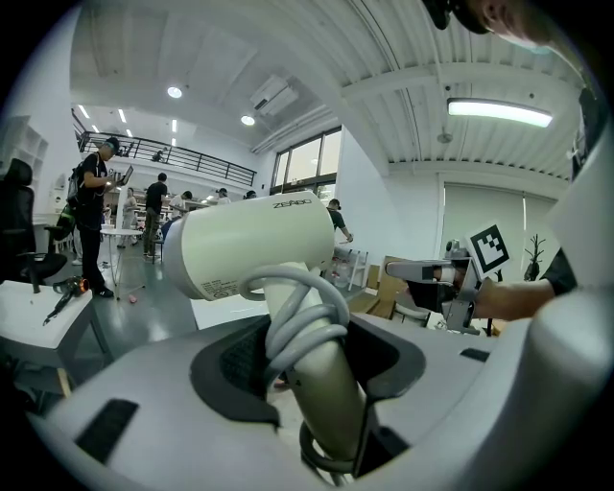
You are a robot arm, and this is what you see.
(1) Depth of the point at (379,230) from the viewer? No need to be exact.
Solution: The point at (379,230) has a depth from the camera of 2.7 m.
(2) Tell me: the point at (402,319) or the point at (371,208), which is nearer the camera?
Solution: Between the point at (402,319) and the point at (371,208), the one that comes first in depth is the point at (402,319).
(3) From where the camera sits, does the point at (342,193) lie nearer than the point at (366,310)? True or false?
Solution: False
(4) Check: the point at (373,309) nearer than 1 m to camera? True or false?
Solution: False
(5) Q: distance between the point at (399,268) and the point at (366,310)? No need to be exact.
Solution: The real-world distance between the point at (399,268) and the point at (366,310) is approximately 2.0 m.
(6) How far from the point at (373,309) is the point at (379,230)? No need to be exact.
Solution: The vector from the point at (379,230) to the point at (373,309) has a length of 1.5 m.
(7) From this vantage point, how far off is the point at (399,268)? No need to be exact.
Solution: The photo places the point at (399,268) at a depth of 0.2 m.
